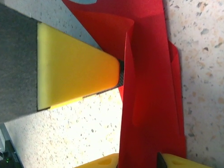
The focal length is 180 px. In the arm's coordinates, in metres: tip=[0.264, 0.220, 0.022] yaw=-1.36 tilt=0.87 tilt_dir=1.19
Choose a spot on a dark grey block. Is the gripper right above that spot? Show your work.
Dark grey block: pixel (14, 63)
Going straight down, the gripper lands at: (152, 157)
Gap right in the picture ≈ -0.016 m
Gap up in the picture ≈ 0.047 m
Picture right, in the arm's axes = (cos(yaw), sin(yaw)) = (cos(-1.36), sin(-1.36)) = (0.209, -0.978)
Picture up, in the arm's axes = (-sin(yaw), cos(yaw)) = (0.978, 0.209)
Move = gap right · picture right + gap up · picture up = -0.016 · (0.209, -0.978) + 0.047 · (0.978, 0.209) = (0.043, 0.025) m
New position = tip + move = (0.264, 0.220) + (0.043, 0.025) = (0.307, 0.245) m
Distance to move = √(0.043² + 0.025²) = 0.050 m
Lined up (within 0.02 m)? 0.050 ≥ 0.02, so no
